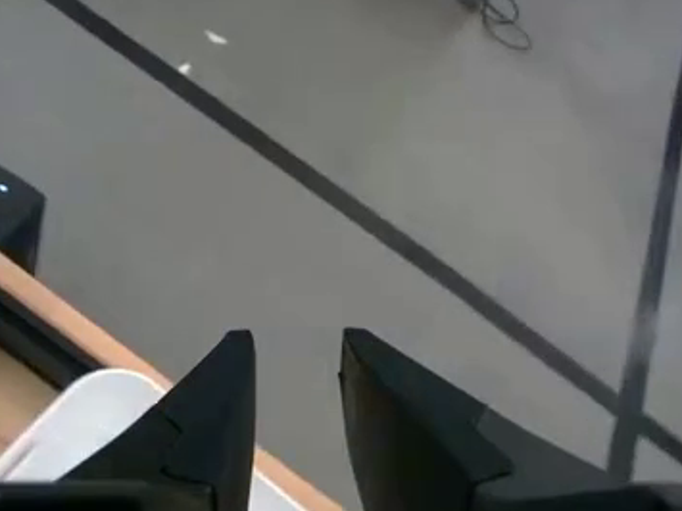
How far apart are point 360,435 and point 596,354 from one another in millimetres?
1856

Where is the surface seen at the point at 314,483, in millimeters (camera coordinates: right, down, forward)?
(-57, 450, 1244)

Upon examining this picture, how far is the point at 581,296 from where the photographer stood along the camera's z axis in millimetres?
1898

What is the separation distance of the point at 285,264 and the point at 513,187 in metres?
0.884

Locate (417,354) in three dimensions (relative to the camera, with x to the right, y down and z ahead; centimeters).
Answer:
(17.4, 23.3, 152.0)

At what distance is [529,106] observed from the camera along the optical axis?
7.486ft

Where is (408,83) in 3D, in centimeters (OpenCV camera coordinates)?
(20.7, -55.1, 204.2)

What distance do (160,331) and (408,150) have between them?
964mm

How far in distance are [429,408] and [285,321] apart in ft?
4.357

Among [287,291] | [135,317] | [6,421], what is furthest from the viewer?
[287,291]

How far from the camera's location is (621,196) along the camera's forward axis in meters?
2.256

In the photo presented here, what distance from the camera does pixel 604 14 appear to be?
293.7 centimetres

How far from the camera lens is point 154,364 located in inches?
47.22

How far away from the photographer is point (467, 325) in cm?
163.8

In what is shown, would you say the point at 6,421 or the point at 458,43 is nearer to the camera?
the point at 6,421

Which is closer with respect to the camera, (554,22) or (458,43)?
(458,43)

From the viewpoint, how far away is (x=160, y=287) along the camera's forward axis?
1.286 metres

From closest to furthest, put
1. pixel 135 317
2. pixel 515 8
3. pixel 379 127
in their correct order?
pixel 135 317
pixel 379 127
pixel 515 8

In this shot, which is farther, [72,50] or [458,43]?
[458,43]

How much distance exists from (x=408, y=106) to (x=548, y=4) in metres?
1.170

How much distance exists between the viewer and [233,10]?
6.016 ft

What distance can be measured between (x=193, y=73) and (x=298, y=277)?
0.638 meters

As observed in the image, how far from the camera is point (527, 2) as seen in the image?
2681 millimetres
